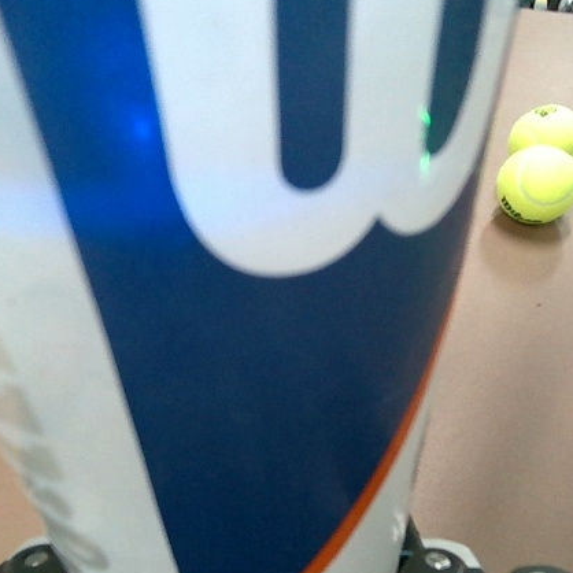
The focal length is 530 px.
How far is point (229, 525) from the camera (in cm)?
6.5
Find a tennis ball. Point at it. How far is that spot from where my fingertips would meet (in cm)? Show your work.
Where the fingertips would meet: pixel (258, 526), depth: about 16.4 cm
Tennis ball: pixel (539, 178), depth: about 44.0 cm
Forward = object depth - fingertip depth = 44.0 - 16.4 = 27.6 cm
Right of the fingertips: about 21.6 cm
Down from the fingertips: about -18.4 cm
Total distance = sqrt(forward^2 + right^2 + down^2) = sqrt(27.6^2 + 21.6^2 + (-18.4)^2) = 39.6 cm
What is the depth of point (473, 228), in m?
0.481
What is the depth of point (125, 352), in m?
0.048
